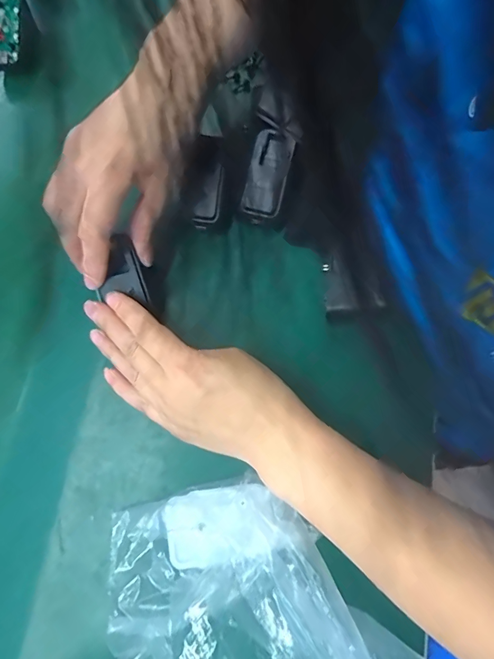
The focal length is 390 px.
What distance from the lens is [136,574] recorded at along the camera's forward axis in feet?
0.833

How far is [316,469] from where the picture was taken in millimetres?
222

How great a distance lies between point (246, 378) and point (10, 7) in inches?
15.30

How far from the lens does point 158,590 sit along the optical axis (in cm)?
24.9

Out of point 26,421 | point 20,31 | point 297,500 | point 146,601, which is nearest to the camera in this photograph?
point 297,500

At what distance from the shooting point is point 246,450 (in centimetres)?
22.4

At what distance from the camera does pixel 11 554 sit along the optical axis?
256 millimetres

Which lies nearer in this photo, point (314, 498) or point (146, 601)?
point (314, 498)

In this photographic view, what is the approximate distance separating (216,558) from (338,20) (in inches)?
14.54

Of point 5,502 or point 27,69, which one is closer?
point 5,502

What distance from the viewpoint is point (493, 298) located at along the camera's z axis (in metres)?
0.169

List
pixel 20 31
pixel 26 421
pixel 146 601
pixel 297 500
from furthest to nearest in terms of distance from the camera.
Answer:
pixel 20 31 → pixel 26 421 → pixel 146 601 → pixel 297 500

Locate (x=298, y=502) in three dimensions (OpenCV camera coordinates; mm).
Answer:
(29, 97, 220)

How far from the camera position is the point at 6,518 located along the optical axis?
25.5 centimetres

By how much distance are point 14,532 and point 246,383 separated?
185 millimetres

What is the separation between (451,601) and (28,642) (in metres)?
0.256

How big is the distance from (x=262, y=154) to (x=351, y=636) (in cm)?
31.0

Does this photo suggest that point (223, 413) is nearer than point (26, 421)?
Yes

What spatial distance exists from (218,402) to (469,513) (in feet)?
0.512

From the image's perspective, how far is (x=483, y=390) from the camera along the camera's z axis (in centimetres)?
27.4

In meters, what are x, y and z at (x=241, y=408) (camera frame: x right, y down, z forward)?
(-0.003, 0.045, 0.222)

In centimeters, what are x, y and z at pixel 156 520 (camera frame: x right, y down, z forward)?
(-6.0, 12.7, 26.0)

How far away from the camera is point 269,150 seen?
0.979ft
